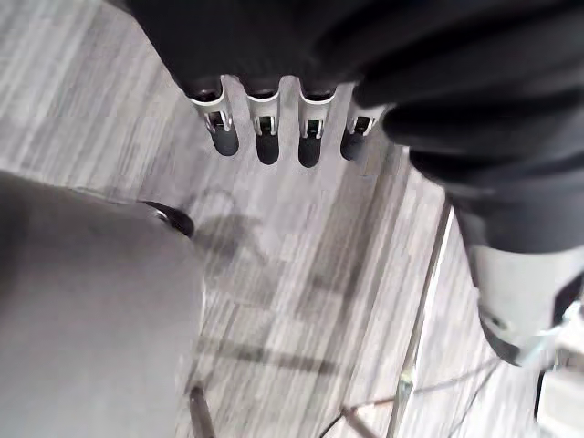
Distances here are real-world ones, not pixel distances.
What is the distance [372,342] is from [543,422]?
1023 mm

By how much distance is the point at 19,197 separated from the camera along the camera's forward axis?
0.422ft

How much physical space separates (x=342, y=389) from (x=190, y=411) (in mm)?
392

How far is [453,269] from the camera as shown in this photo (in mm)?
931

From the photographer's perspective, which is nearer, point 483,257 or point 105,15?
point 483,257

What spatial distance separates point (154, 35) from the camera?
0.070 m

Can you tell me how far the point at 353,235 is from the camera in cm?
74.3

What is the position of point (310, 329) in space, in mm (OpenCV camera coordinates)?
(26, 256, 690)

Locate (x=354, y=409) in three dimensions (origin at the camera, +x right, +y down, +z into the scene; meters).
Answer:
(0.146, 0.492, 0.748)

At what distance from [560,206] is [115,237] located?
21.1 centimetres

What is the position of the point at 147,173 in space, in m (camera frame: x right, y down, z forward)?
(-0.298, -0.103, 0.541)

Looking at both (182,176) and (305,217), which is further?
(305,217)

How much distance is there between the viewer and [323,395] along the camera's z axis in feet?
2.324

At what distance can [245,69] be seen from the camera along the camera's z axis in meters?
0.078

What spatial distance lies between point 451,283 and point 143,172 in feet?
3.091

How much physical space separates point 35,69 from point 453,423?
1.442 m

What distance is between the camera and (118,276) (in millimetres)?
170

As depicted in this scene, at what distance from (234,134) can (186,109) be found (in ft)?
1.661

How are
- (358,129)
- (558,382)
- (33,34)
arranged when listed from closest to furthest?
(358,129) < (33,34) < (558,382)

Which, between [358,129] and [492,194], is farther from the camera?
[358,129]

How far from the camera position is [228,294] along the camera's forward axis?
60.5 centimetres

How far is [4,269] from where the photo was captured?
11.3cm

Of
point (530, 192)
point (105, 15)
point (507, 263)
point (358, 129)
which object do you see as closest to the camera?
point (530, 192)
